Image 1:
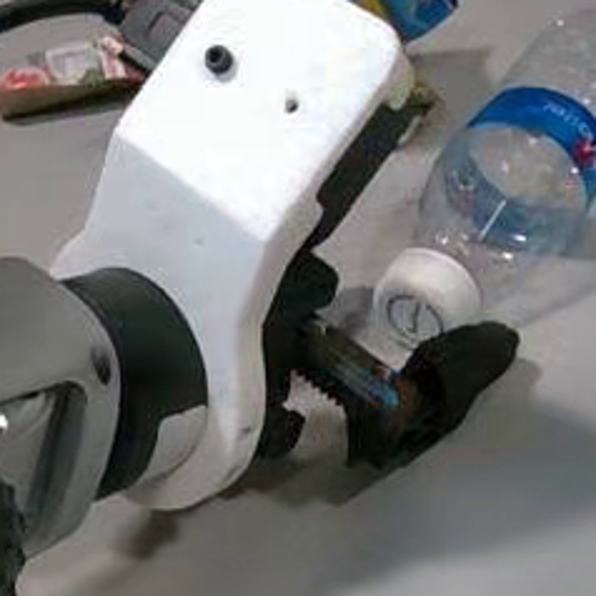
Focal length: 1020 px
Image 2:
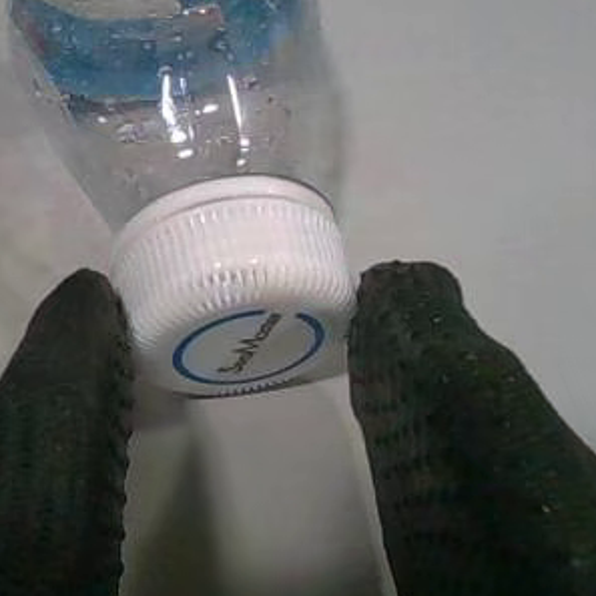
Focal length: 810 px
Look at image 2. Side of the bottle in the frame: left.
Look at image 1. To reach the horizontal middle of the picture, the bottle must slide left.
